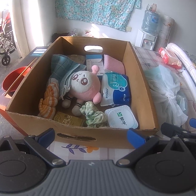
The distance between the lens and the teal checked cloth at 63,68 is 328 mm.
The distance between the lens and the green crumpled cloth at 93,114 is 227 mm.
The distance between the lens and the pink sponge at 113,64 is 397 mm.
